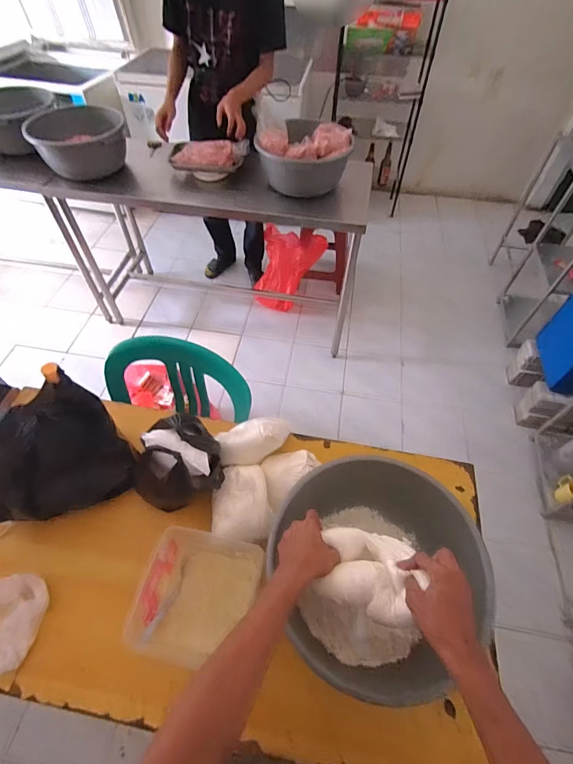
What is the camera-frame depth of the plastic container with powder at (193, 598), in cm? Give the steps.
Edges: (213, 535), (167, 661)
Actual size across the view ≈ 25.5 cm
Apparent size = √((213 - 167)² + (661 - 535)²) = 134 px
Focal length ≈ 370 px
Depth = focal length × actual size / apparent size = 370 × 25.5 / 134 = 70.4 cm
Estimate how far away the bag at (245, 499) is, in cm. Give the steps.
Edges: (246, 465), (246, 542)
Actual size across the view ≈ 15.9 cm
Apparent size = 542 - 465 = 77 px
Depth = focal length × actual size / apparent size = 370 × 15.9 / 77 = 76.4 cm
